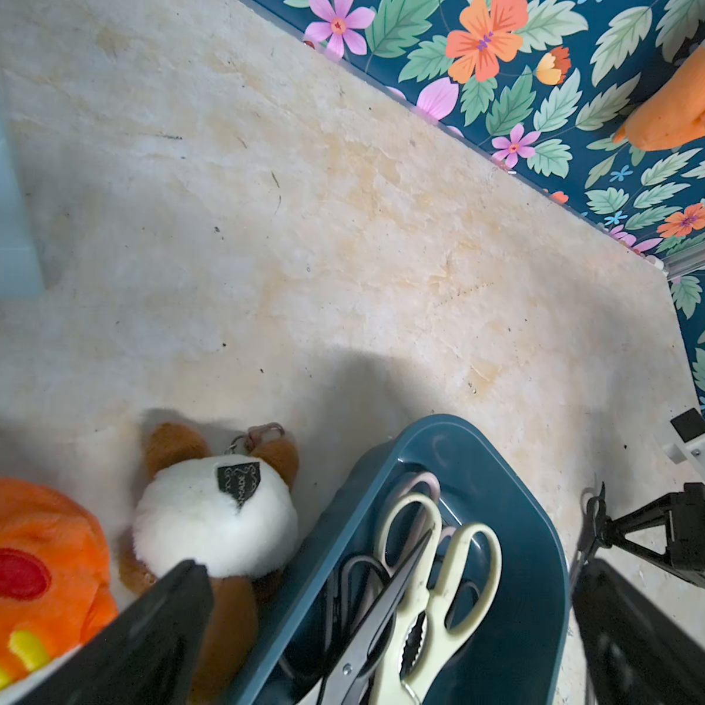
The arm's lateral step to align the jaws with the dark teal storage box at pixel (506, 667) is 2.5 inches right.
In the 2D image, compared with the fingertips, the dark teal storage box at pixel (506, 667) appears lower.
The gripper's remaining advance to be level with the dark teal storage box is 2.7 inches.
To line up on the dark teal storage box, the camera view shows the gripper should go down.
